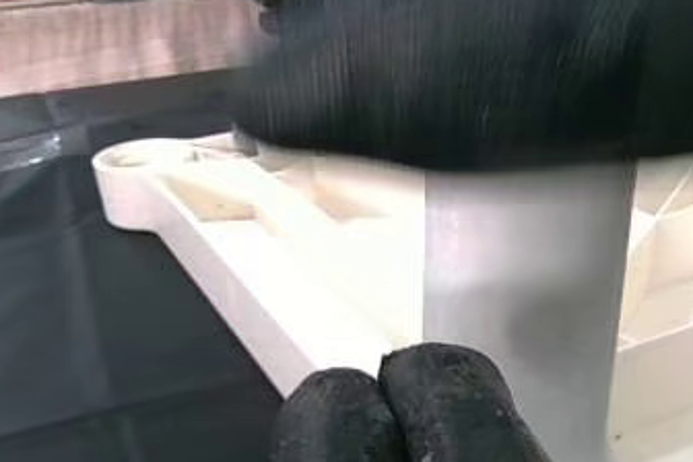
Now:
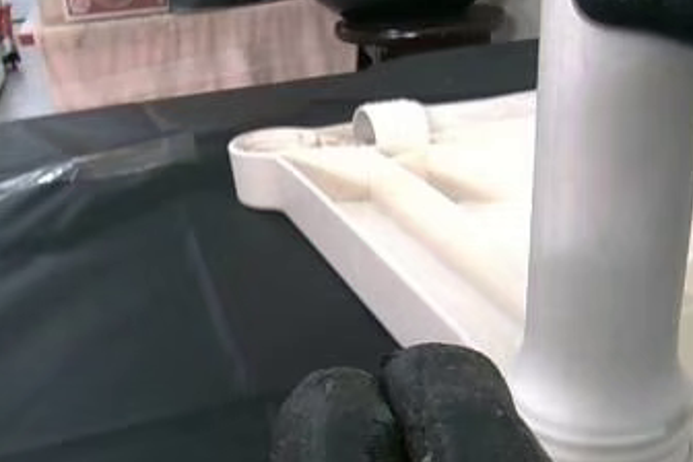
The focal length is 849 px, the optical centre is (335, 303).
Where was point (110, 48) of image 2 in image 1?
[27, 37]
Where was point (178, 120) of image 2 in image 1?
[76, 112]
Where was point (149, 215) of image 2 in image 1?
[32, 213]
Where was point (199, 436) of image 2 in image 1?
[46, 453]
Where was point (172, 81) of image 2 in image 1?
[93, 71]
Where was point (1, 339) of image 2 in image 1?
out of view
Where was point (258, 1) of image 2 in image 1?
out of view
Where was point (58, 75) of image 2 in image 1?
out of view
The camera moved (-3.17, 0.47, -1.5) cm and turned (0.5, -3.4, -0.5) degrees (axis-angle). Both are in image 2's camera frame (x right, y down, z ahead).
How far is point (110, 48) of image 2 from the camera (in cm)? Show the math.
Match in image 1: (27, 37)
Lens distortion: small
Corrected for the turn = (27, 37) rotated by (-0.5, 3.4, 0.5) degrees = (86, 48)
Shift in x = 86 − 110 = -24 px
Pixels from centre = 86 − 335 = -249 px
Depth = (focal length × move right − pixels from centre × move ahead) ÷ shift = (849 × (-3.17) − (-249) × (-1.5)) ÷ (-24) = (-2691.33 − 373.5) ÷ (-24) = -3064.83 ÷ (-24) = 127.7 cm
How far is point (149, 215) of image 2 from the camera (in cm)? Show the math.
Match in image 1: (32, 213)
Lens distortion: small
Corrected for the turn = (32, 213) rotated by (-0.5, 3.4, 0.5) degrees = (89, 220)
Shift in x = 89 − 149 = -60 px
Pixels from centre = 89 − 335 = -246 px
Depth = (focal length × move right − pixels from centre × move ahead) ÷ shift = (849 × (-3.17) − (-246) × (-1.5)) ÷ (-60) = (-2691.33 − 369) ÷ (-60) = -3060.33 ÷ (-60) = 51.0 cm
